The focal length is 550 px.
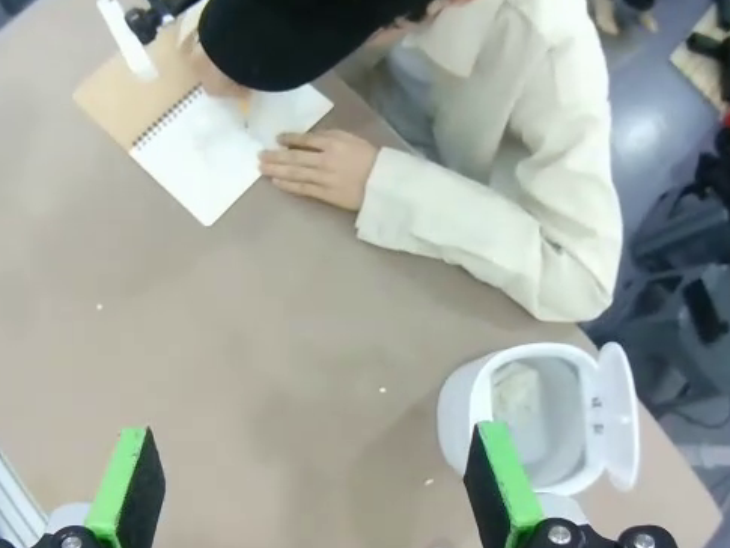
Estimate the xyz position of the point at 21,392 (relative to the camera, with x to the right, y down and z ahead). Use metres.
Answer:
(-0.392, 0.129, 0.529)

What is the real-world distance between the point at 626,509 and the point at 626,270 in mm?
1174

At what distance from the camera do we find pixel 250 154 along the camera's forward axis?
0.61 meters

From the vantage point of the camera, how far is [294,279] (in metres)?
0.58

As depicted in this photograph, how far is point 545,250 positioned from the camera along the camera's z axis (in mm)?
546

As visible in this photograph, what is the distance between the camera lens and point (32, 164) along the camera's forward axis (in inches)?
23.35

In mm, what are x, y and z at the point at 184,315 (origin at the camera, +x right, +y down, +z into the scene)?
(-194, 43, 565)

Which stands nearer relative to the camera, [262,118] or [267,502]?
[267,502]

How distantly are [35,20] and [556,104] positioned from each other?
0.72 meters

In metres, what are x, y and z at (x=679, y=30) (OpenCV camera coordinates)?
(1.300, -1.032, 1.862)

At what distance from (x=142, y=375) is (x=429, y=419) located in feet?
1.02

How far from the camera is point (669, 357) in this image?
1.18 meters

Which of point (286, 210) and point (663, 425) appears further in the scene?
point (663, 425)

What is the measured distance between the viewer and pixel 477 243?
54.6 centimetres

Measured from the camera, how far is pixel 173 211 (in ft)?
1.94

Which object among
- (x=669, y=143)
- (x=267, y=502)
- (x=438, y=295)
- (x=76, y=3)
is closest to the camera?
(x=267, y=502)

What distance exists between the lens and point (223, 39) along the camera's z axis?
1.331ft

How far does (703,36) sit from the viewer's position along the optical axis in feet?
5.84

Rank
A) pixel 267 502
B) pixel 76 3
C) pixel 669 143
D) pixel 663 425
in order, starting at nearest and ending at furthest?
pixel 267 502
pixel 76 3
pixel 663 425
pixel 669 143

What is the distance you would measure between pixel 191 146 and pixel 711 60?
2.17m

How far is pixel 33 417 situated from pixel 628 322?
1339 millimetres

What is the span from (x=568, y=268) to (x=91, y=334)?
514 mm

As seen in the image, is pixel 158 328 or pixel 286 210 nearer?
pixel 158 328
